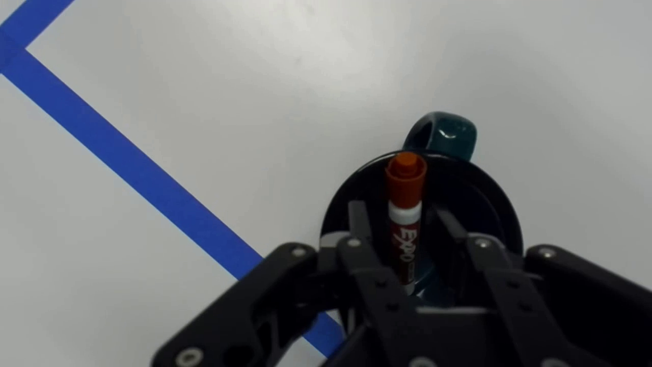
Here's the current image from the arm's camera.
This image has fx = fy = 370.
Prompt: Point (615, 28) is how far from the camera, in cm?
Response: 28.6 centimeters.

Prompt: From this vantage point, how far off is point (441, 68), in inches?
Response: 11.0 inches.

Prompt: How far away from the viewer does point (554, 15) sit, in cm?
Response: 28.4 centimeters.

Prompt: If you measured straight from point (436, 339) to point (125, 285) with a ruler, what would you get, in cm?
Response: 24.9 centimeters.

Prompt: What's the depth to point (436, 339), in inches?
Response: 3.3 inches.

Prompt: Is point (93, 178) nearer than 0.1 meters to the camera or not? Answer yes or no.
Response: No.

